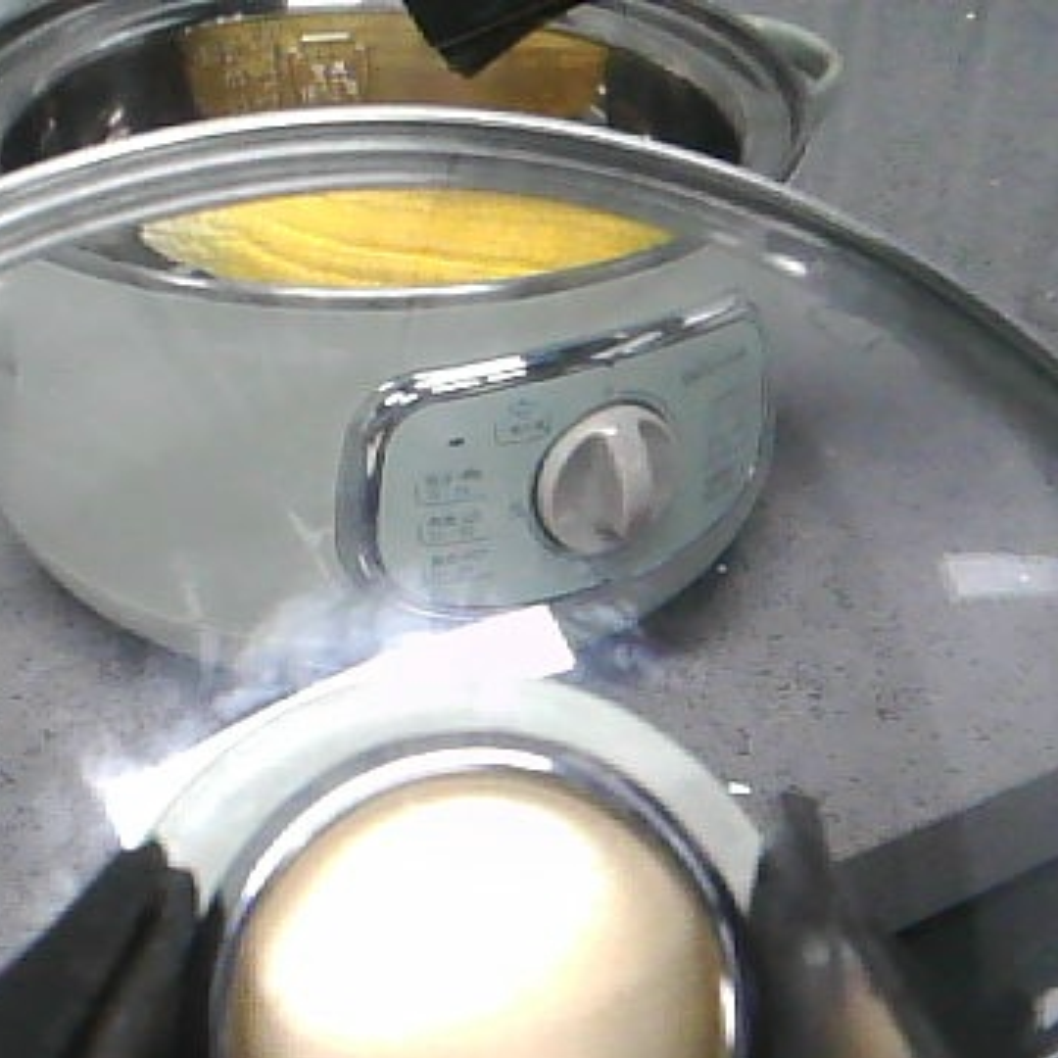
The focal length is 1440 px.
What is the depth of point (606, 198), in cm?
21.8
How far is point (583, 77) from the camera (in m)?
0.488
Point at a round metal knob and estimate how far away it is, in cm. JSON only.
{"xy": [609, 468], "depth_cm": 36.5}
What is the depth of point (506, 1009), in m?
0.106
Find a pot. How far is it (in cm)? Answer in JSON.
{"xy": [545, 433], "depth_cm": 35.2}
